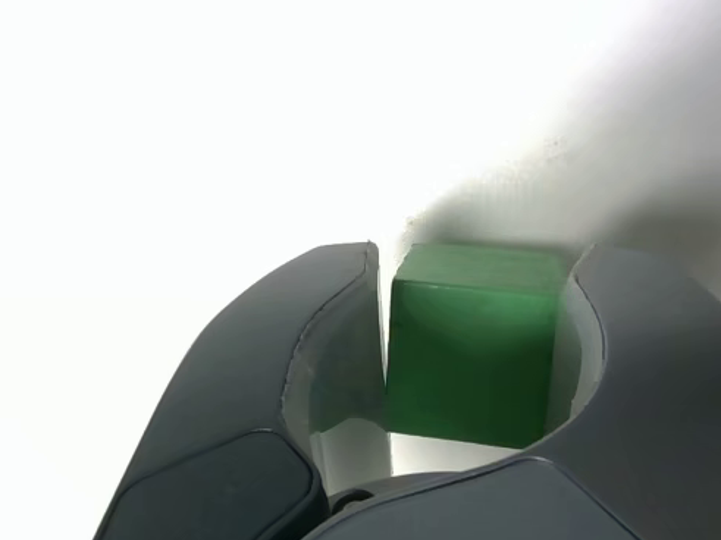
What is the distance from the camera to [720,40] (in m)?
0.154

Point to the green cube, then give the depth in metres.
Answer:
(475,347), 0.120 metres

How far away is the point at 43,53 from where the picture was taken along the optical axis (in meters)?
0.194

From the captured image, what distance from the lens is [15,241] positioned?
0.713 feet

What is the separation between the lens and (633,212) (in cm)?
17.0

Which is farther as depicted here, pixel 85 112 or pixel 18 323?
pixel 18 323

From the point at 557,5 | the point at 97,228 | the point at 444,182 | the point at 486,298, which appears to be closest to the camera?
the point at 486,298

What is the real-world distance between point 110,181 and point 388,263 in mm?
101

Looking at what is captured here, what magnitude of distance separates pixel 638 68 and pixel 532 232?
0.053 metres

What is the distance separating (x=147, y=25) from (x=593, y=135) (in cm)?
14.1

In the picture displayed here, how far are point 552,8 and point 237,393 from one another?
13.8 centimetres

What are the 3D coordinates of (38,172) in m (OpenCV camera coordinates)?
(-0.114, -0.034, 0.207)

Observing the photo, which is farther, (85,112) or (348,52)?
(85,112)

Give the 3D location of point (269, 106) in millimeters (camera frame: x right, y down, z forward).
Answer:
(-28, -51, 184)

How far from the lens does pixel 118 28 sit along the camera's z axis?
186 millimetres

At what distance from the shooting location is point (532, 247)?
0.582 ft

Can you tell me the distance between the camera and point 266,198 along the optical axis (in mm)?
193

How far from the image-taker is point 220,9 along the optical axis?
17.8cm
